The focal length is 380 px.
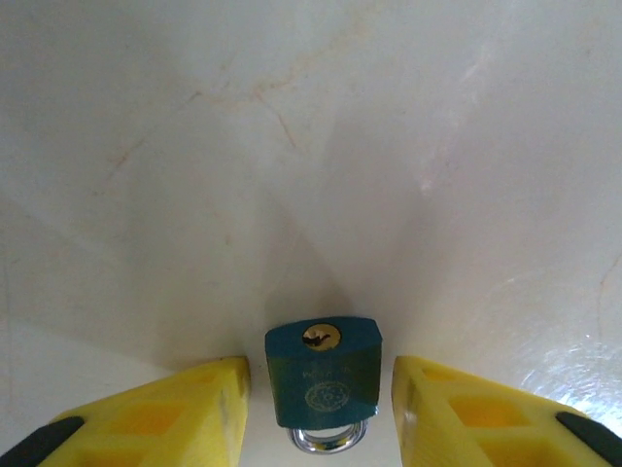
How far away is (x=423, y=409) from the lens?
0.225ft

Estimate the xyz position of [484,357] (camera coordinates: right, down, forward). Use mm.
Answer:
(45, 32, 99)

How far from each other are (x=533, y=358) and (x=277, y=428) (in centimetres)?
7.1

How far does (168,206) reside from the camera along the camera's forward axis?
0.067 metres

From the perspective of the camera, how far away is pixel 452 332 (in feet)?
0.303

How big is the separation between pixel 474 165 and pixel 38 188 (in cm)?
7.6

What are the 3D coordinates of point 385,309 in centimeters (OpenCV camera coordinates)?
(1.7, 1.7, 8.6)

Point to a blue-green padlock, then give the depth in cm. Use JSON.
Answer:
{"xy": [324, 384], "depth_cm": 8.0}

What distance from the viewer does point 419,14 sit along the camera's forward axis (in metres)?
0.057

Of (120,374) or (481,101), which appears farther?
(120,374)

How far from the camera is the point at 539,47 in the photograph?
0.061m

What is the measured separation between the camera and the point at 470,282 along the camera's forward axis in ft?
0.279

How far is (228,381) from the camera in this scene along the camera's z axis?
80 mm

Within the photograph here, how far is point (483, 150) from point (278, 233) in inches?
1.60

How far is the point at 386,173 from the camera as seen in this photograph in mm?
69

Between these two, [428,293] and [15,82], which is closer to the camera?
[15,82]

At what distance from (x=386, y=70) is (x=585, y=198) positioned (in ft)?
0.167
